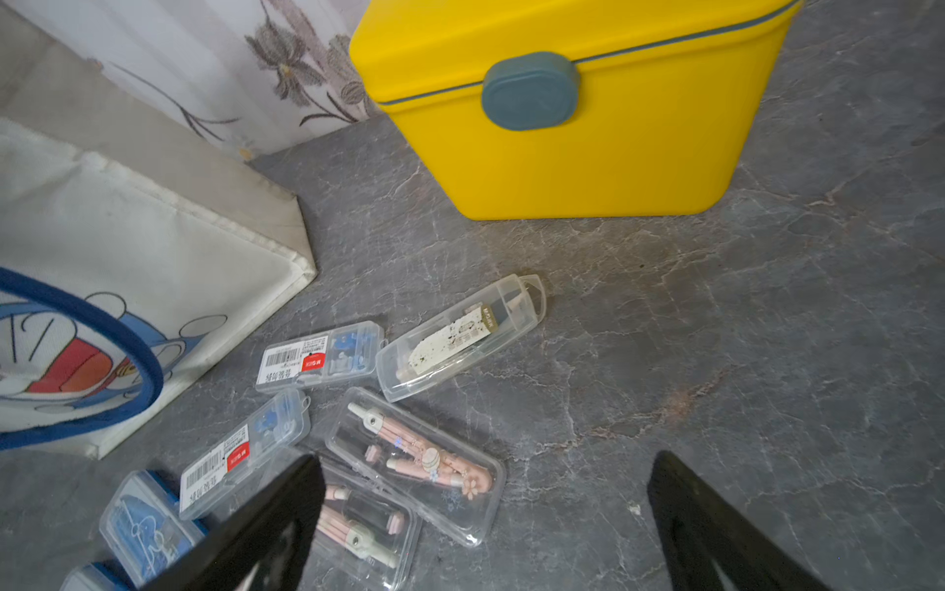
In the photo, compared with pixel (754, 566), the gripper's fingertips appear higher.
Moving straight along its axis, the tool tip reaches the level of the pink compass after 8.9 cm.
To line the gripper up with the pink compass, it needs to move 4.4 cm to the left.
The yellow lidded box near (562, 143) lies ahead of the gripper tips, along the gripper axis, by 14.3 cm.
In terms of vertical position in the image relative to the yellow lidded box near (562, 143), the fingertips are further down.
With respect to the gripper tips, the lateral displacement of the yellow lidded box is 4.6 cm to the right.
